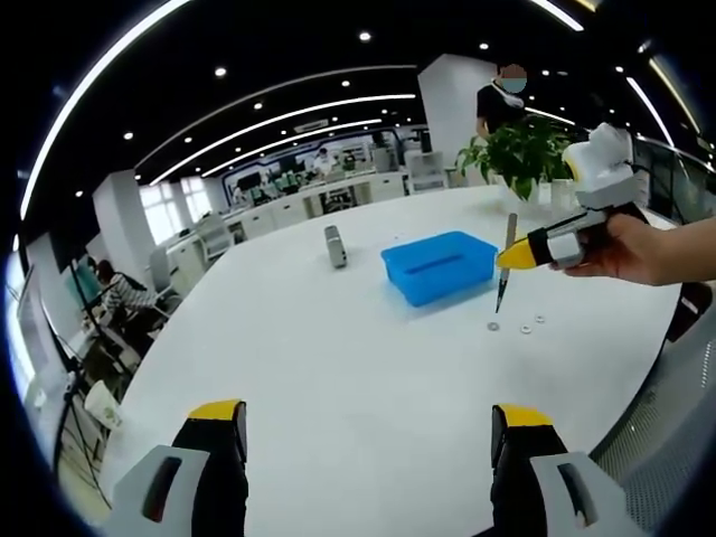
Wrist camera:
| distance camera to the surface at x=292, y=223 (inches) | 100.4 |
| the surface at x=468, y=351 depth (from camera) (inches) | 9.9 |
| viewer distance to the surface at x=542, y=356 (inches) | 8.3 |
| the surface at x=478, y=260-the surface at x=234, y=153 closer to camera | surface at x=478, y=260 |
